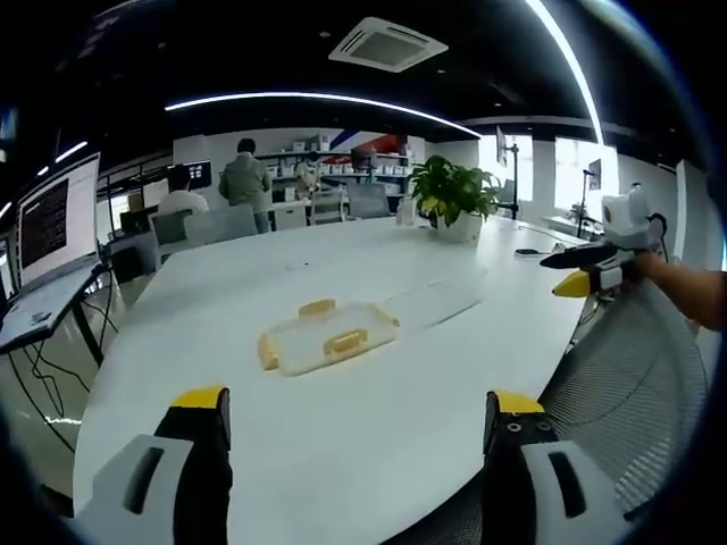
From the white table at column 341, row 443, how far is the potted plant at column 452, row 202 (mm)?
Answer:
about 810 mm
The spot at column 428, row 116 — depth (mm)?
Answer:
about 4522 mm
Compute the depth of the white table at column 341, row 443 in camera coordinates. Report lengths in mm.
Answer:
about 186 mm
For this image, determine the depth of the spot at column 383, row 102. Report lengths in mm.
Answer:
about 4124 mm
